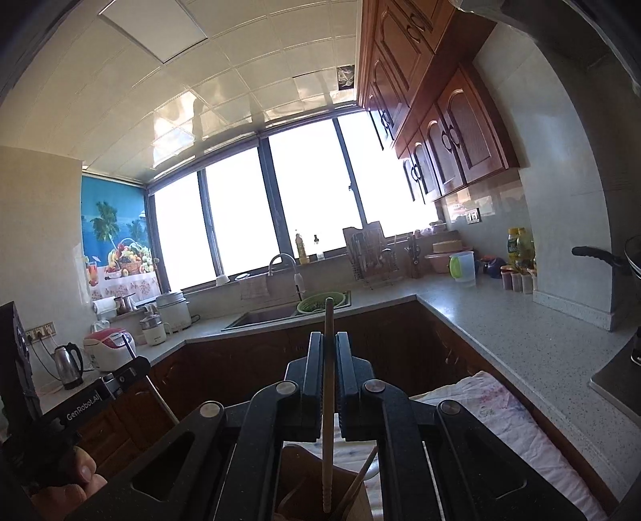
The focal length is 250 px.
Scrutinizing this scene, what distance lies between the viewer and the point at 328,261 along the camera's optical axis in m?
1.793

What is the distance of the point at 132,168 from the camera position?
159.8 cm

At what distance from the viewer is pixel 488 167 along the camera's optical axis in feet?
2.219

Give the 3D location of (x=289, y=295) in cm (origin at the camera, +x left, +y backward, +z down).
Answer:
(26.6, -182.0, 15.1)

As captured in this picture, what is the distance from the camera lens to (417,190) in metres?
1.551

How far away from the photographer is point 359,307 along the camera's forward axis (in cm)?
125.6

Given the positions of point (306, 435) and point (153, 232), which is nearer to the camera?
point (306, 435)

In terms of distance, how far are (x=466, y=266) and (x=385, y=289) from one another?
0.557 meters

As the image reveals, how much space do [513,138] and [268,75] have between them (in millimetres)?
1407

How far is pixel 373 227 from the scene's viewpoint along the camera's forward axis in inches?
66.18

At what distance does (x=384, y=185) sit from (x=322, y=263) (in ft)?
2.694

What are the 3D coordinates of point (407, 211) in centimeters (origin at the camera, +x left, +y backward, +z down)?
(-66.0, -186.8, -51.7)

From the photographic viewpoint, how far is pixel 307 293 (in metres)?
1.763

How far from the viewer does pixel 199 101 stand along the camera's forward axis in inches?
46.41

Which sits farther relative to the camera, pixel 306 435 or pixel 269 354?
pixel 269 354

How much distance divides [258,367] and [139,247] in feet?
5.427

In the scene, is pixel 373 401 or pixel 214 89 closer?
pixel 373 401

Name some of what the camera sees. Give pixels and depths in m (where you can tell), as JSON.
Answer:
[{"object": "dish rack", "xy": [371, 257], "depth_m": 1.562}, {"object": "upright wooden chopstick", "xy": [329, 317]}, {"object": "L-shaped counter", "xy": [501, 321], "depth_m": 0.608}]
